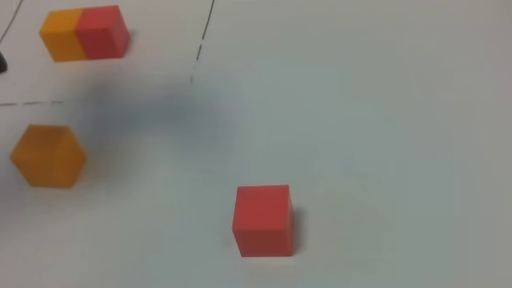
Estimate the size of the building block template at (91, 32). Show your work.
True size ≈ 8.9 cm
Edge pixels: (42, 37), (127, 30)
Size in pixels = √((127 - 42)² + (37 - 30)²) = 85 px
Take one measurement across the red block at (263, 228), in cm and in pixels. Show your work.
True size ≈ 5.3 cm
Edge pixels: (263, 186), (263, 255)
Size in pixels = 255 - 186 = 69 px
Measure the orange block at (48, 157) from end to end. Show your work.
True size ≈ 5.4 cm
Edge pixels: (48, 125), (48, 186)
Size in pixels = 186 - 125 = 61 px
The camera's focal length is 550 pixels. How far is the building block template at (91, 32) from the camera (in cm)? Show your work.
Depth = focal length × true size / size in pixels = 550 × 8.9 / 85 = 57.6 cm
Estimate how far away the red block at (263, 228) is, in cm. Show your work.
Depth = focal length × true size / size in pixels = 550 × 5.3 / 69 = 42.2 cm
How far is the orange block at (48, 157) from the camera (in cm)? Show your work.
Depth = focal length × true size / size in pixels = 550 × 5.4 / 61 = 48.7 cm
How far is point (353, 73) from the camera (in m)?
0.549
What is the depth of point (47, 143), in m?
0.475
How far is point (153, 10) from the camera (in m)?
0.667
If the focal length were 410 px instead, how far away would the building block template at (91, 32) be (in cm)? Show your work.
Depth = focal length × true size / size in pixels = 410 × 8.9 / 85 = 42.9 cm
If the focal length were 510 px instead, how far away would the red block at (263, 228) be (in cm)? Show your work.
Depth = focal length × true size / size in pixels = 510 × 5.3 / 69 = 39.2 cm
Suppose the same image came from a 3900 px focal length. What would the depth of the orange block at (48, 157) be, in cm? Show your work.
Depth = focal length × true size / size in pixels = 3900 × 5.4 / 61 = 345.2 cm
